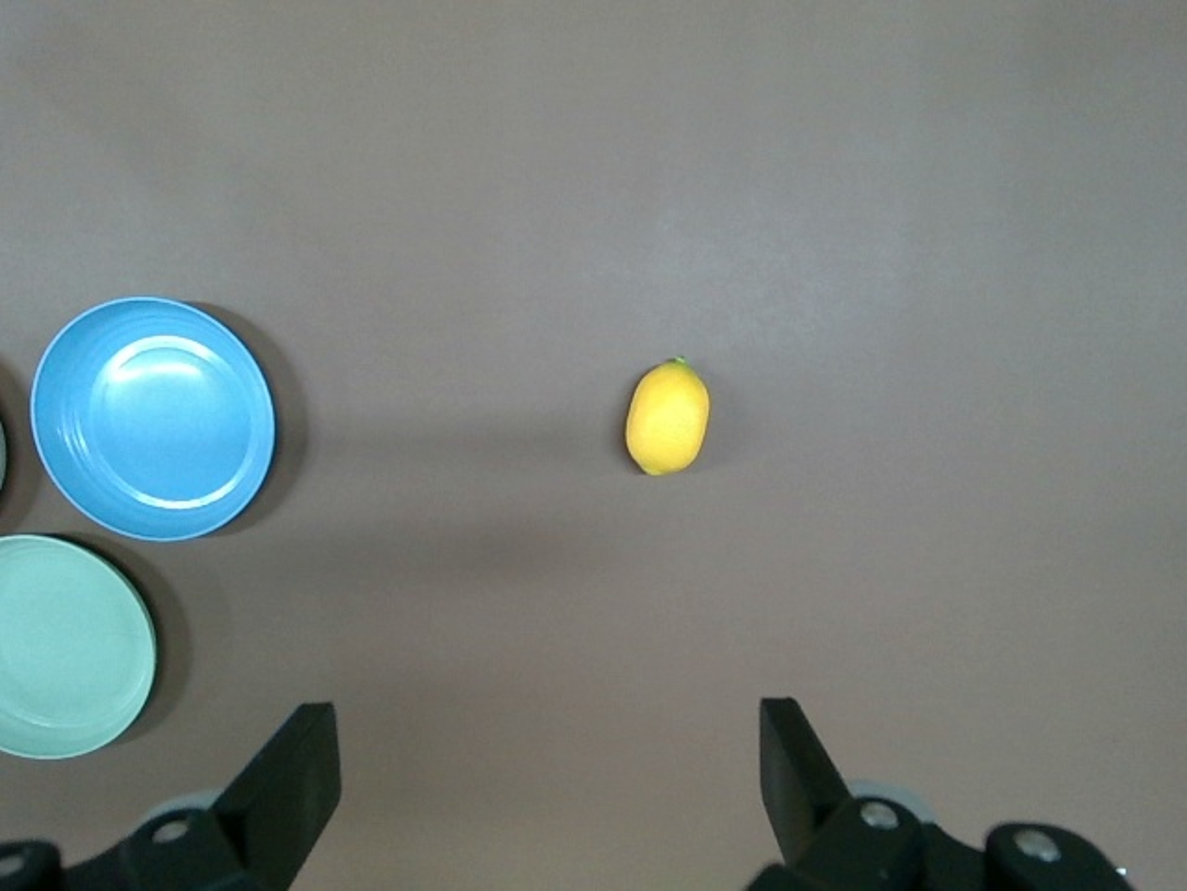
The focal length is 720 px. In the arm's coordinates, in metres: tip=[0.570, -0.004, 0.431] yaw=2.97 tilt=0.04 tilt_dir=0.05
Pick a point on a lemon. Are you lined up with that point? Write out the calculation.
Lemon: at (670, 407)
Where the gripper would land: (602, 454)
Offset right in the image ≈ 0.051 m
Offset up in the image ≈ 0.043 m
Image right, in the arm's axes = (cos(yaw), sin(yaw)) = (cos(2.97), sin(2.97)) = (-0.985, 0.171)
Image up, in the arm's axes = (-sin(yaw), cos(yaw)) = (-0.171, -0.985)
Move = offset right × image right + offset up × image up = 0.051 × (-0.985, 0.171) + 0.043 × (-0.171, -0.985) = (-0.058, -0.034) m
Goal = tip + move = (0.570, -0.004) + (-0.058, -0.034) = (0.512, -0.038) m
Distance to move = √((-0.058)² + (-0.034)²) = 0.067 m
Lined up (within 0.02 m)? 0.067 ≥ 0.02, so no
